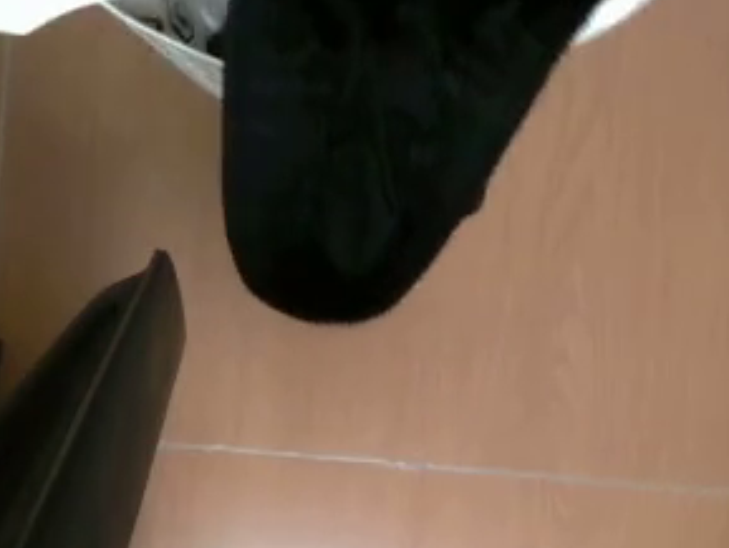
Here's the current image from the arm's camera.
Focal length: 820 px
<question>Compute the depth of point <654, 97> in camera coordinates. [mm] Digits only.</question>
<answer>753</answer>
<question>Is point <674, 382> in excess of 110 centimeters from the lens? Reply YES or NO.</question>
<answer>NO</answer>
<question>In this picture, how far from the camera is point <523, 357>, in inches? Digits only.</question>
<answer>29.6</answer>
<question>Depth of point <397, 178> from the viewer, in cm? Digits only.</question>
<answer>38.9</answer>
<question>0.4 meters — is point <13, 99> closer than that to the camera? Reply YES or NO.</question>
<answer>NO</answer>
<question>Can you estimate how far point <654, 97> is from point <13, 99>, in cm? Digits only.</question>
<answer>58.3</answer>
